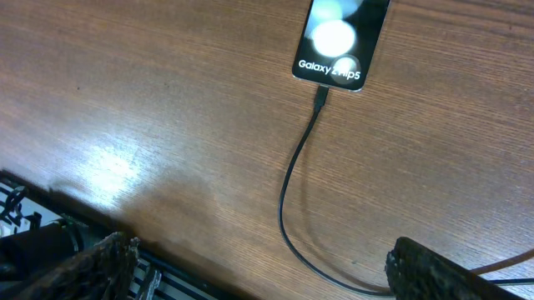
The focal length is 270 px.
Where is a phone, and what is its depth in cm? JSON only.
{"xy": [344, 21], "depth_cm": 25.4}
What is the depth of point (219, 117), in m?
0.303
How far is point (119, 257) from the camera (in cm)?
8.6
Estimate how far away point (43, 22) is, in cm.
38.1
